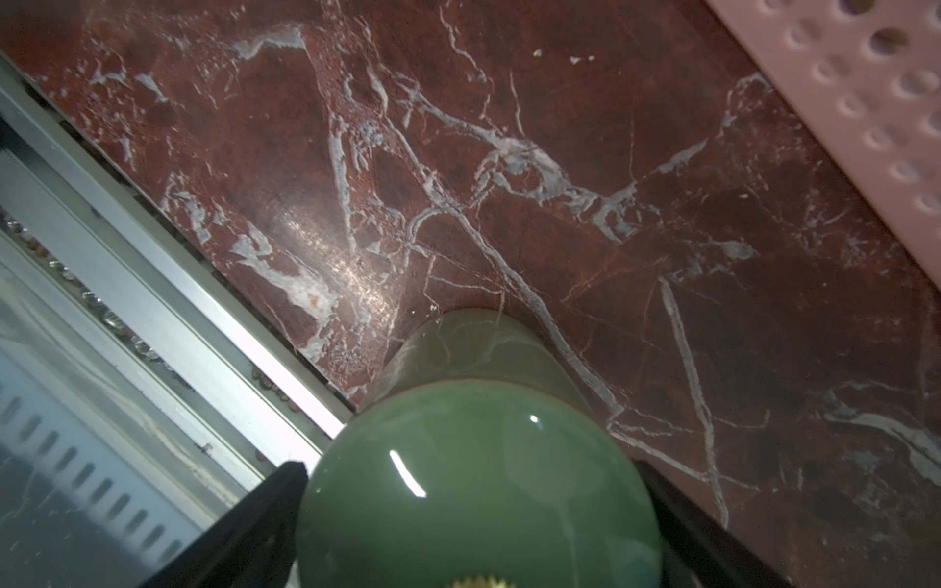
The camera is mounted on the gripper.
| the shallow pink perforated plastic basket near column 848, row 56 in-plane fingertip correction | 12.0 cm right, 10.3 cm up |
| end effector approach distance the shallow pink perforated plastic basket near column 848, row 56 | 6.1 cm |
